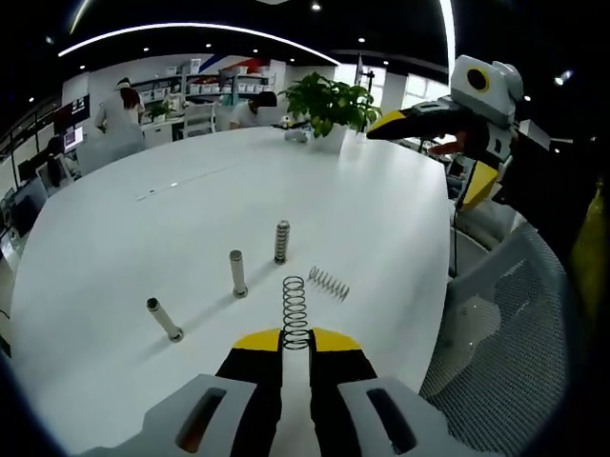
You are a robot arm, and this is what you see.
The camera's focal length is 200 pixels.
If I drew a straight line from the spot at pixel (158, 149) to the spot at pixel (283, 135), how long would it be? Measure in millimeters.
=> The distance is about 658 millimeters.
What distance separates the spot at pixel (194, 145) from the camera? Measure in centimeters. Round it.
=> Close to 74 centimeters.
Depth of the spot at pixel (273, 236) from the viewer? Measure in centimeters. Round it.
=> Depth: 30 centimeters.
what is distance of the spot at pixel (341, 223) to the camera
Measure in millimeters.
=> Around 348 millimeters.
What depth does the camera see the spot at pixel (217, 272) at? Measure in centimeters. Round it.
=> I'd estimate 23 centimeters.
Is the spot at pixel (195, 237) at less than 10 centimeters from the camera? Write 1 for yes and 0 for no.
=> 0
